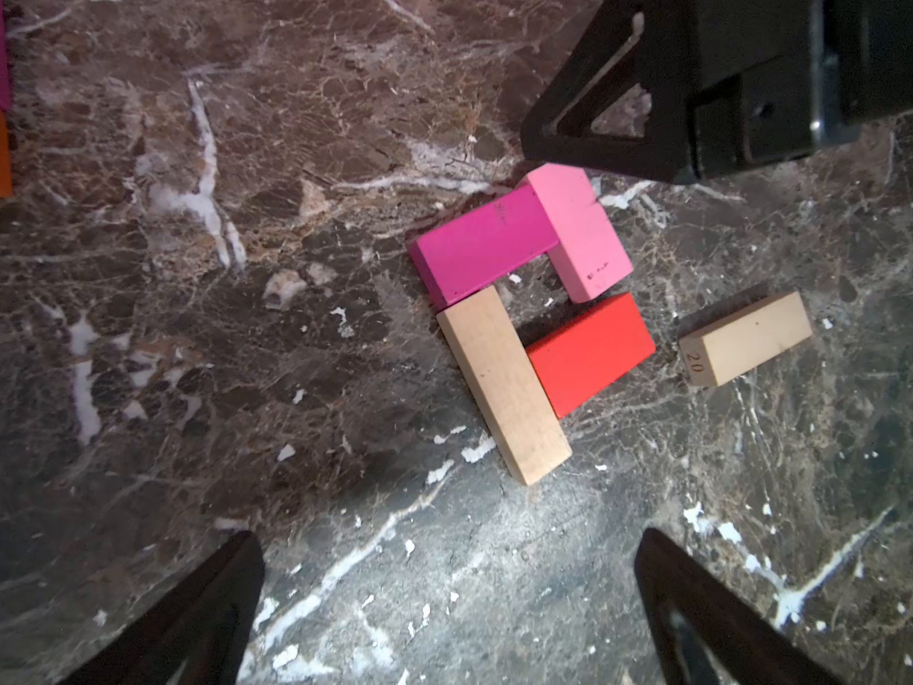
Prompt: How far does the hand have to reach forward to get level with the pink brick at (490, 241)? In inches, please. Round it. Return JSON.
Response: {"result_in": 4}

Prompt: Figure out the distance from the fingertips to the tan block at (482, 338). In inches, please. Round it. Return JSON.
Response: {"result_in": 3}

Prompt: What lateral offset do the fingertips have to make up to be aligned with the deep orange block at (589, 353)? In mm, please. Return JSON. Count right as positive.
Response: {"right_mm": 64}

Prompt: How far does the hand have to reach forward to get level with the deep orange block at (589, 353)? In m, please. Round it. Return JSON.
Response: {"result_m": 0.09}

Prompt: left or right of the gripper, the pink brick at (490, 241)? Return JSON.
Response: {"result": "right"}

